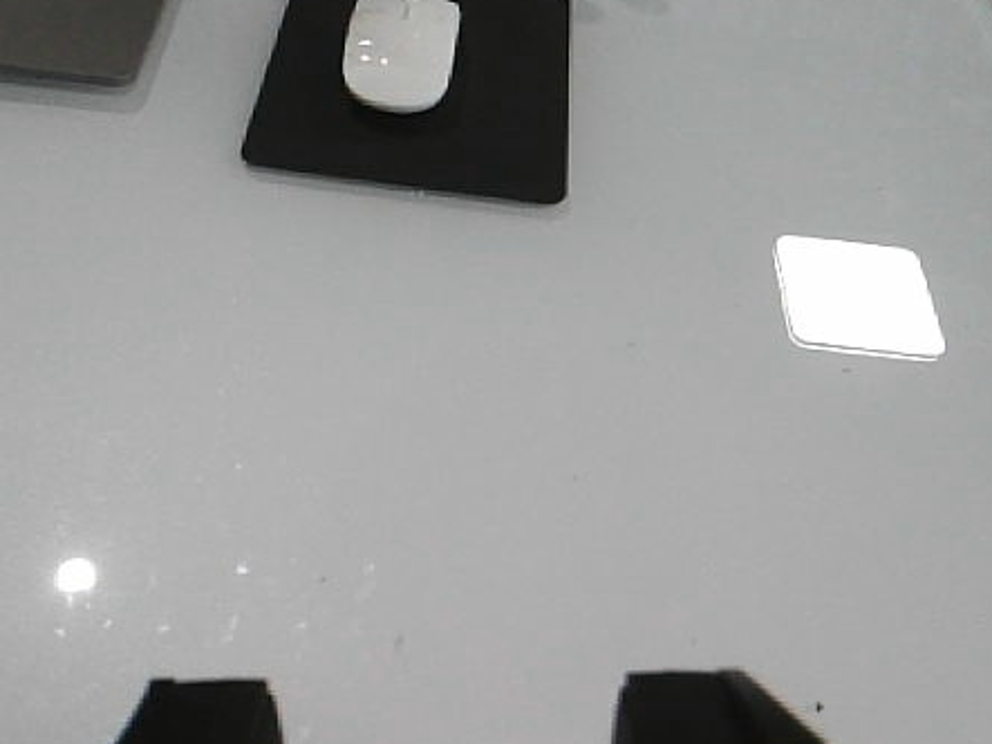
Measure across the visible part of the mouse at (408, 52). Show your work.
Actual size ≈ 5.6 cm
Endpoints: (346, 42), (452, 60)
Size in the image = √((452 - 346)² + (60 - 42)²) = 108 px
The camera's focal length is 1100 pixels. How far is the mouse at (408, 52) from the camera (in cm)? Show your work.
Distance = focal length × actual size / size in the image = 1100 × 5.6 / 108 = 57.0 cm
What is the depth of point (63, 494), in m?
0.42
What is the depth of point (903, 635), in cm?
41.3
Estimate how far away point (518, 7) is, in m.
0.65
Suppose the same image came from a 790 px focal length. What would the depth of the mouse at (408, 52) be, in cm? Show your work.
Distance = focal length × actual size / size in the image = 790 × 5.6 / 108 = 41.0 cm
